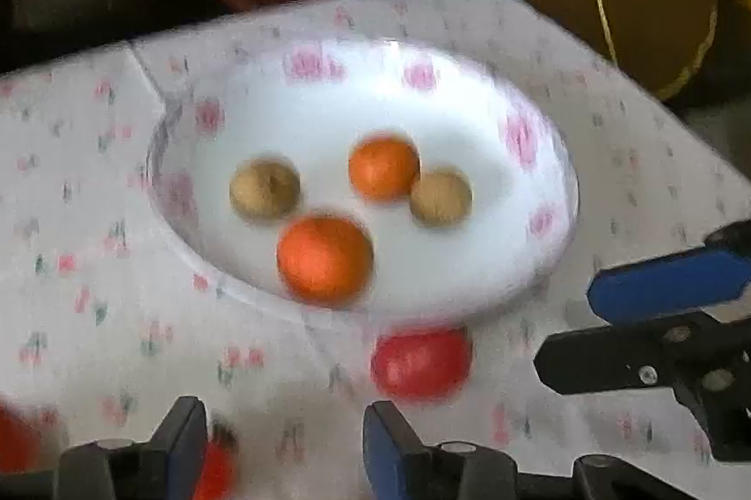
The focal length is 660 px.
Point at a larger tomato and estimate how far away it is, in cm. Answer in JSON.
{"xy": [418, 367], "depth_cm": 21.4}
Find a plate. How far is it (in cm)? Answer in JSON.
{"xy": [305, 102], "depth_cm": 32.1}
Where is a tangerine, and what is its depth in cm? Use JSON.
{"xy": [324, 252], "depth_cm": 22.8}
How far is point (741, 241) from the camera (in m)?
0.160
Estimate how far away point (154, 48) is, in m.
0.378
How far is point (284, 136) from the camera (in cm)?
30.8
